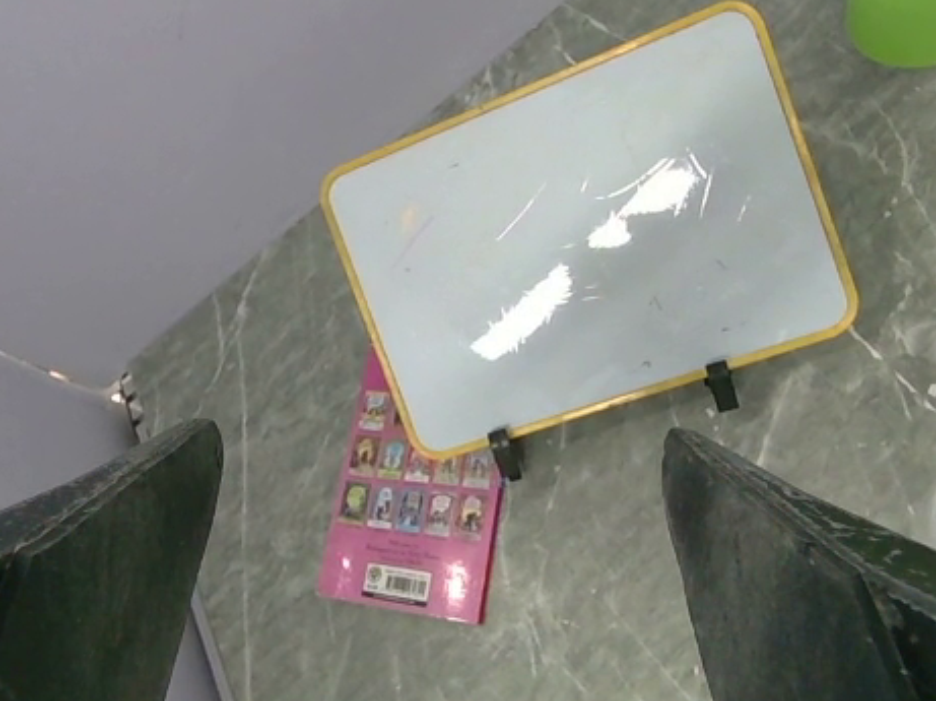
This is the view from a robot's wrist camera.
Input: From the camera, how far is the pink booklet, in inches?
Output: 22.6
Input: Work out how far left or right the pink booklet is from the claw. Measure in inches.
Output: left 1.0
